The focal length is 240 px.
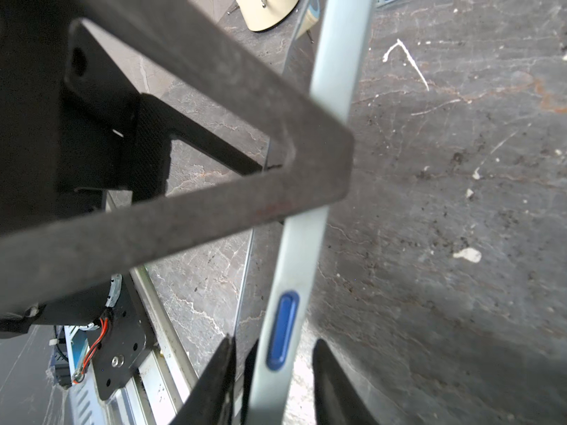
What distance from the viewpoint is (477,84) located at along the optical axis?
7.20 inches

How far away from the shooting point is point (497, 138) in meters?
0.164

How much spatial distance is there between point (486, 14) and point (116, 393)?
0.447m

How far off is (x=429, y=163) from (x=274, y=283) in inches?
6.58

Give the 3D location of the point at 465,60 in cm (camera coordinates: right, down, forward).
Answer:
(14.3, -11.2, 19.4)

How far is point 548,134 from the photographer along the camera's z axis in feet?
0.502

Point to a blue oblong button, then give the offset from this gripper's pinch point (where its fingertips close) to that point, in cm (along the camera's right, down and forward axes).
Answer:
(282, 323), offset (0.5, -2.4, -3.3)

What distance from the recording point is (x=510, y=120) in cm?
16.5

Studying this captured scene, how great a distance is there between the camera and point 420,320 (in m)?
0.146

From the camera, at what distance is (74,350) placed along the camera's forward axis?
0.260 metres

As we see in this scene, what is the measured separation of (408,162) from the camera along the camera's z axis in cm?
18.3

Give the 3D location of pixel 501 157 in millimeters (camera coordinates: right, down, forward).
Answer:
(140, -33, 159)

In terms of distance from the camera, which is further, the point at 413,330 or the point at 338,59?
the point at 413,330

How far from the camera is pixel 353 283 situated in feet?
0.553

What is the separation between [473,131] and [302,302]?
0.604 ft

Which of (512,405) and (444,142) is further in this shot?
(444,142)

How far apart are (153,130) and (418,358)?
0.185 m
